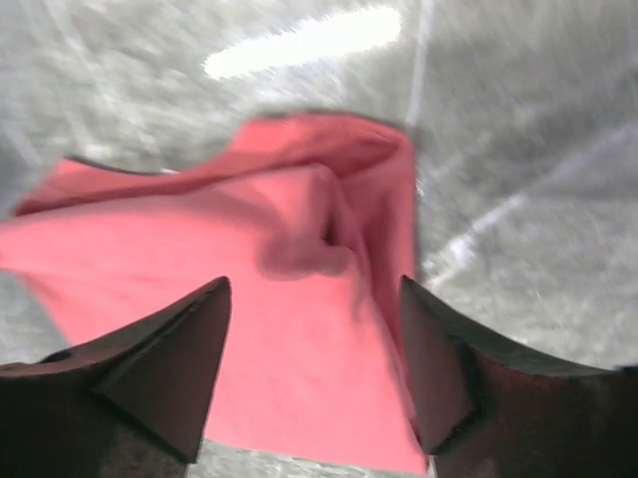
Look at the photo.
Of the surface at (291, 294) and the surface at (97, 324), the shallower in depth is the surface at (291, 294).
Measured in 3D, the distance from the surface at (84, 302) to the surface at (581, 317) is 293 mm.
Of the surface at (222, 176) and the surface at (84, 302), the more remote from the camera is the surface at (84, 302).
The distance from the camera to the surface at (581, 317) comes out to 181 mm.
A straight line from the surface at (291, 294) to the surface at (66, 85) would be 172 mm long.
